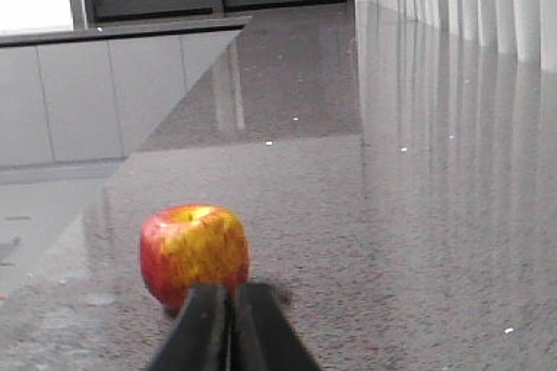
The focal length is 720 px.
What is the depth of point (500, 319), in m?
0.422
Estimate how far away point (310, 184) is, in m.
0.725
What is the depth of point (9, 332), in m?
0.467
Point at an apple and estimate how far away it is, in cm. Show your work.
Position in the image: (195, 244)
Edge pixels: (142, 270), (244, 235)
Size in pixels = sqrt((244 - 142)^2 + (270 - 235)^2) = 108 px
Actual size ≈ 6.9 cm
Distance from the camera = focal length * actual size / size in pixels = 720 * 6.9 / 108 = 46.0 cm
